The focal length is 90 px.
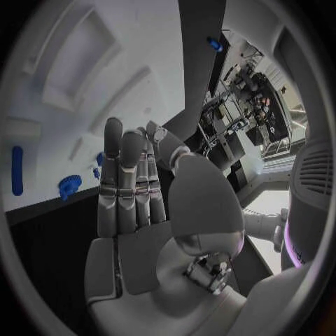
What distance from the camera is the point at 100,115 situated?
0.104m

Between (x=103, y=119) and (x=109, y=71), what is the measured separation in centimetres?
6.0

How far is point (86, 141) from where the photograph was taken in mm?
118

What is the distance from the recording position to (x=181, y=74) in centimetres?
12.7

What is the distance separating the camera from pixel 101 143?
0.498 feet

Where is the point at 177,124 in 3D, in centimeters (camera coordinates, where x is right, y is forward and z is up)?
(4.3, 31.8, 12.3)

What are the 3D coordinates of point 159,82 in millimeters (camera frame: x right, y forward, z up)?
(-9, 120, 104)

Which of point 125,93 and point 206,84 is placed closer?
point 125,93

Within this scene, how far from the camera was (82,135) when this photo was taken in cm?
10.4

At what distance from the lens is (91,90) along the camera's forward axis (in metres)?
0.067

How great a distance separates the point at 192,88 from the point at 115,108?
163mm

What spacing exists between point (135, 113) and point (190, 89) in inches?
5.08

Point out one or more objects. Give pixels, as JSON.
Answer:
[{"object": "blue bar", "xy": [17, 170]}, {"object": "board", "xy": [69, 70]}, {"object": "small blue gear", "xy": [68, 185]}]

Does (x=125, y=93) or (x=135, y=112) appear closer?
(x=125, y=93)

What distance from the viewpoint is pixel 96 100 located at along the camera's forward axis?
82 mm

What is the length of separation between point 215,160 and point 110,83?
4.495 ft

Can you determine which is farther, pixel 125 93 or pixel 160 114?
pixel 160 114

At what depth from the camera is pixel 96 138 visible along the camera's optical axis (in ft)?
0.427
